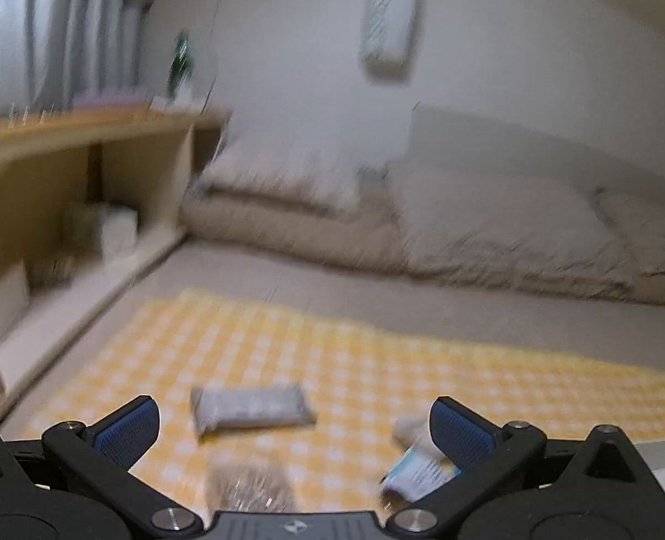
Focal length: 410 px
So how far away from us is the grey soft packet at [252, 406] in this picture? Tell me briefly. The z-distance from the camera to the grey soft packet at [252, 406] is 43.7 cm.
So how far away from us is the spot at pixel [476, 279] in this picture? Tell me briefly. The z-distance from the camera to the spot at pixel [476, 279] is 95.2 cm.
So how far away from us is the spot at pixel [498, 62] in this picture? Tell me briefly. The z-distance from the camera to the spot at pixel [498, 62] is 113.8 cm.
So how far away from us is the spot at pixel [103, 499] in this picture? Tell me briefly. The z-distance from the camera to the spot at pixel [103, 499] is 5.8 cm.
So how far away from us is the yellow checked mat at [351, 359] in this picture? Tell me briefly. The z-distance from the camera to the yellow checked mat at [351, 359] is 60.4 cm.
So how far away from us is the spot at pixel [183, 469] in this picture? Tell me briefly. The z-distance from the camera to the spot at pixel [183, 469] is 34.8 cm.
